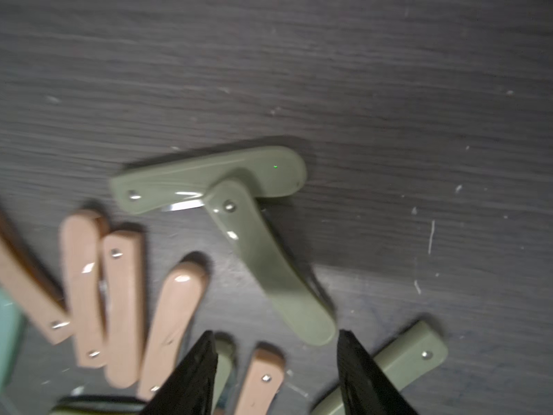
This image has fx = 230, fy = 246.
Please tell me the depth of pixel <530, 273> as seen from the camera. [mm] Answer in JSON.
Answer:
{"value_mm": 111}
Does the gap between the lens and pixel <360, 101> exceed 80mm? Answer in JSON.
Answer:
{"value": true}
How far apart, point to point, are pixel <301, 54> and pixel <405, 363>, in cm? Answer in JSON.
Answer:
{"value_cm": 16.1}
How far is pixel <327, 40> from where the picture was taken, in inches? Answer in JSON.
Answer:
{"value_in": 4.0}
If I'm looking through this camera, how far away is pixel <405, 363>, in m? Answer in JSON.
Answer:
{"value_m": 0.128}
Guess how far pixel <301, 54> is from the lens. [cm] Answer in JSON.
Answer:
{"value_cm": 10.6}
